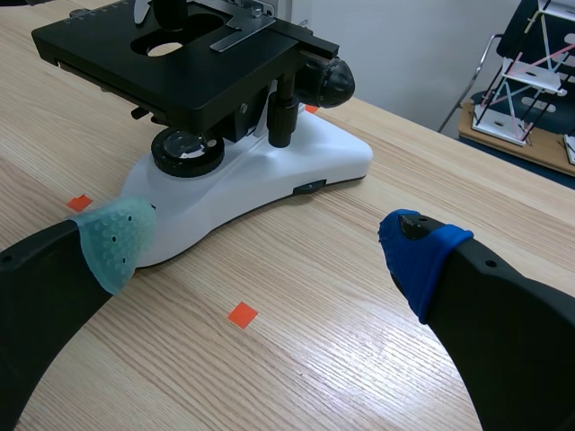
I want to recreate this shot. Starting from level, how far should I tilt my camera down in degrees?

51°

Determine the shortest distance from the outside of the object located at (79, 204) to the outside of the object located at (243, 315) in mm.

196 mm

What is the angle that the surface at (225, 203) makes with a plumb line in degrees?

3°

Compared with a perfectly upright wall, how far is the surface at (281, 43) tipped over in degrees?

85°

